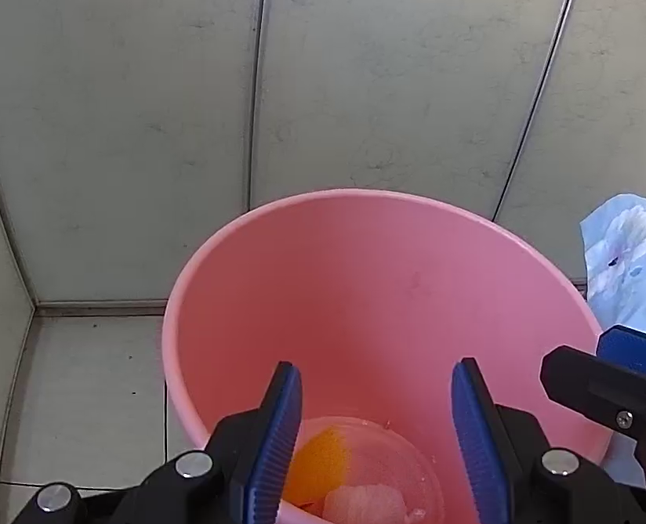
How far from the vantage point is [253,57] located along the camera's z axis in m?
0.533

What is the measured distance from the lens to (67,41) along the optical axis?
472 millimetres

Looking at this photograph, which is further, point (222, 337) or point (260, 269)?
point (260, 269)

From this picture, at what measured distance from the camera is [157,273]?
0.735 m

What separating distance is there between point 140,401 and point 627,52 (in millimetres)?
919

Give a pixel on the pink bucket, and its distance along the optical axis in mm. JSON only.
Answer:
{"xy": [383, 269], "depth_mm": 335}

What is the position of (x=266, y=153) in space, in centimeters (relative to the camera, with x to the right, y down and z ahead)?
(-7.7, -14.3, 62.7)

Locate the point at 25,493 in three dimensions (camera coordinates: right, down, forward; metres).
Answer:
(-0.439, 0.330, 0.542)

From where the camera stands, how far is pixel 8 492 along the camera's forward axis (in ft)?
1.749

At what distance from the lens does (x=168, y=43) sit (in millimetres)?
503

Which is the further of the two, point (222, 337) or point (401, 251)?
point (401, 251)

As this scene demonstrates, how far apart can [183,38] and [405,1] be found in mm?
266

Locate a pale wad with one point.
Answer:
[364,509]

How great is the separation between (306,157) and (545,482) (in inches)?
23.63

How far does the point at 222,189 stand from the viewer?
2.144 feet

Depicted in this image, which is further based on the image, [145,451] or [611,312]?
[145,451]

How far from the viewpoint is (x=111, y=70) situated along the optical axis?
0.510m

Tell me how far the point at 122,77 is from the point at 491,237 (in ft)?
1.530

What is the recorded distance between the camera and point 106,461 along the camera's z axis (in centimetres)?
60.7
